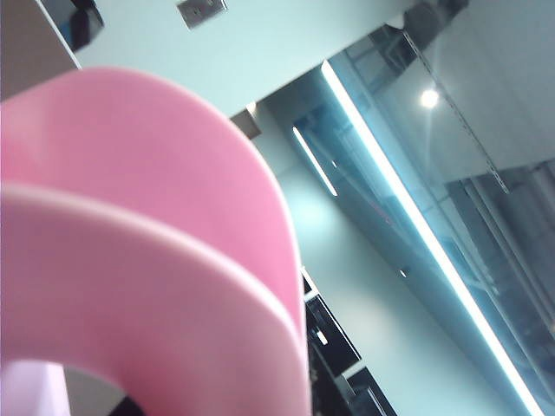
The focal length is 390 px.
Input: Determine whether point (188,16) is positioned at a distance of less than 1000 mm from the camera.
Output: No.
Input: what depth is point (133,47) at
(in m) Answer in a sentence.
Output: Point (133,47) lies at roughly 1.999 m from the camera.
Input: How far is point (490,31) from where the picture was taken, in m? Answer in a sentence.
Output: Measured from the camera, point (490,31) is 2.303 m away.
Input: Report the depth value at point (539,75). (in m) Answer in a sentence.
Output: Relative to the camera, point (539,75) sits at a depth of 2.177 m.
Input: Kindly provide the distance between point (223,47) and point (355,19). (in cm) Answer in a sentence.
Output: The 3D distance between point (223,47) and point (355,19) comes to 86.4 cm.
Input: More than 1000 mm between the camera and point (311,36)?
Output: Yes.
